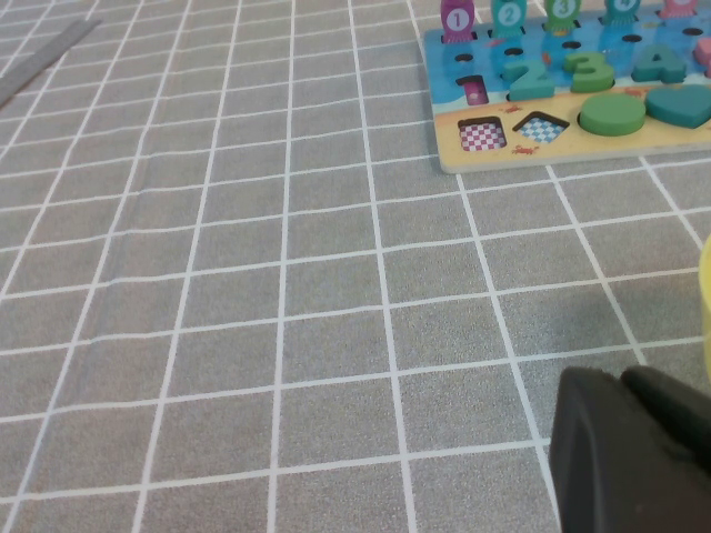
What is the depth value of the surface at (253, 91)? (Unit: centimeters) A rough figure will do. 50 centimeters
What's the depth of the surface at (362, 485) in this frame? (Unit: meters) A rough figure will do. 0.24 meters
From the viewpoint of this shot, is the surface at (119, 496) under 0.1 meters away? no
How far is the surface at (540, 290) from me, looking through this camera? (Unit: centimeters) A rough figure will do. 30 centimeters
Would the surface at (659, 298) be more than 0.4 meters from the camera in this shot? no
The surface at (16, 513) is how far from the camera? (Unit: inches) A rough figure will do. 10 inches
